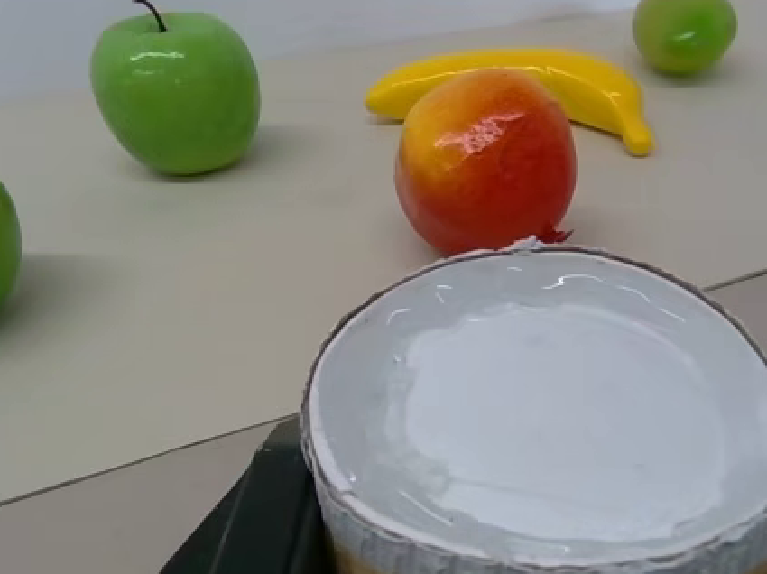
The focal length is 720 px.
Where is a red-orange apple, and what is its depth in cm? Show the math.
Pixel: (488, 161)
Edges: (395, 170), (575, 148)
Span in pixels = √((575 - 395)² + (170 - 148)²) = 181 px
Physical span ≈ 6.5 cm
Depth = focal length × physical span / span in pixels = 720 × 6.5 / 181 = 25.9 cm
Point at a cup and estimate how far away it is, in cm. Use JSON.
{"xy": [554, 453], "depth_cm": 6.8}
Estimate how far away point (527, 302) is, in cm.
8.4
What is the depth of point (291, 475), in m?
0.076
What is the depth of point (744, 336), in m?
0.080
